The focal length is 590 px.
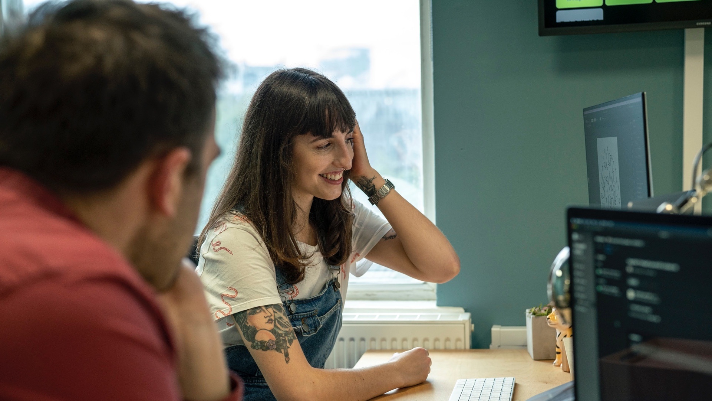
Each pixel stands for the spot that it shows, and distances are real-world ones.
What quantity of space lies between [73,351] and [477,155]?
173cm

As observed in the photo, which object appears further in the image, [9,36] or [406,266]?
[406,266]

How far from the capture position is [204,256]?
1.38m

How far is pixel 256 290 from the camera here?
1.30 meters

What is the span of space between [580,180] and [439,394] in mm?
952

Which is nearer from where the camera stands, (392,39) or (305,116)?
(305,116)

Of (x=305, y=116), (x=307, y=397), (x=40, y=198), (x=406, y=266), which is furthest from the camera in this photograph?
(x=406, y=266)

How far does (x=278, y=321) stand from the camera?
129 centimetres

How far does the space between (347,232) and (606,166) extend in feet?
2.28

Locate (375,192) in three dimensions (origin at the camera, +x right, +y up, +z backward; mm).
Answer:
(55, 24, -1693)

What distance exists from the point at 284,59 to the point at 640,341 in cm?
181

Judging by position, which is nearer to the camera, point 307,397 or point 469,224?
point 307,397

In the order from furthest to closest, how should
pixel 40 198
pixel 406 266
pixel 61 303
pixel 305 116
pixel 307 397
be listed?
pixel 406 266 → pixel 305 116 → pixel 307 397 → pixel 40 198 → pixel 61 303

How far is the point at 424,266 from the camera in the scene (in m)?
1.73

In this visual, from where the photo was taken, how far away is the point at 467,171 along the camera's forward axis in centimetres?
204

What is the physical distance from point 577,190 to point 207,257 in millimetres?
1268

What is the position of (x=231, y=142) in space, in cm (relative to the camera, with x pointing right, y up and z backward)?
(-47, 22, -226)

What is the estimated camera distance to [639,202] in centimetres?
94

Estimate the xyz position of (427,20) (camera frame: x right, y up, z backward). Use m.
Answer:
(0.25, 0.63, -2.09)

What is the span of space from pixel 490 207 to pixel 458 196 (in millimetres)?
115

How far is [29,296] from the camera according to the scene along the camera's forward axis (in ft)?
1.43

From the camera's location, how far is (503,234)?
2039 millimetres

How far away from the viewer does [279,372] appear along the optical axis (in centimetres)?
124
